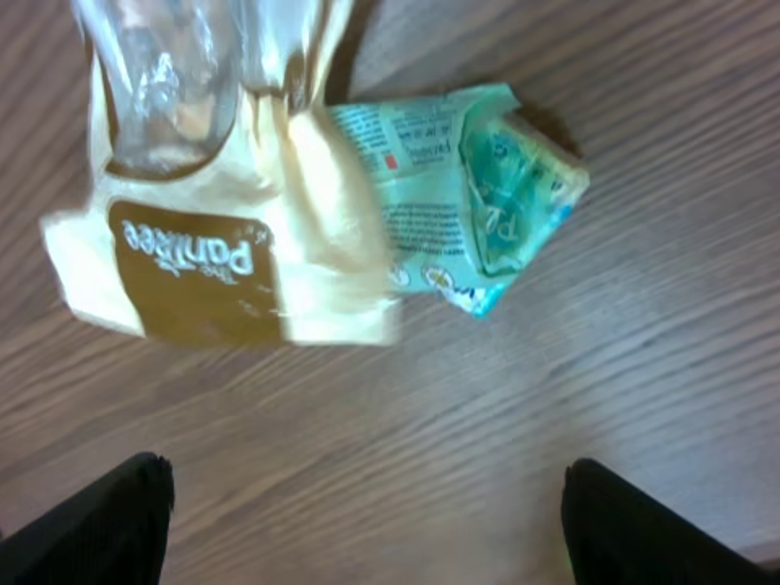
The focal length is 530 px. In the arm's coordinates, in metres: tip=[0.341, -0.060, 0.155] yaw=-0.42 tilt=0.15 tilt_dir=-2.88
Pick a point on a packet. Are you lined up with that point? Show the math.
Packet: pixel (481, 186)
Going straight down, the gripper lands at: (416, 217)
Gap right in the picture ≈ 0.023 m
Gap up in the picture ≈ 0.014 m
Picture right, in the arm's axes = (cos(yaw), sin(yaw)) = (cos(-0.42), sin(-0.42)) = (0.913, -0.408)
Picture up, in the arm's axes = (-sin(yaw), cos(yaw)) = (0.408, 0.913)
Move = gap right · picture right + gap up · picture up = 0.023 · (0.913, -0.408) + 0.014 · (0.408, 0.913) = (0.027, 0.003) m
Goal = tip + move = (0.341, -0.060) + (0.027, 0.003) = (0.368, -0.057) m
Distance to move = √(0.027² + 0.003²) = 0.027 m
Lined up (within 0.02 m)? 0.027 ≥ 0.02, so no
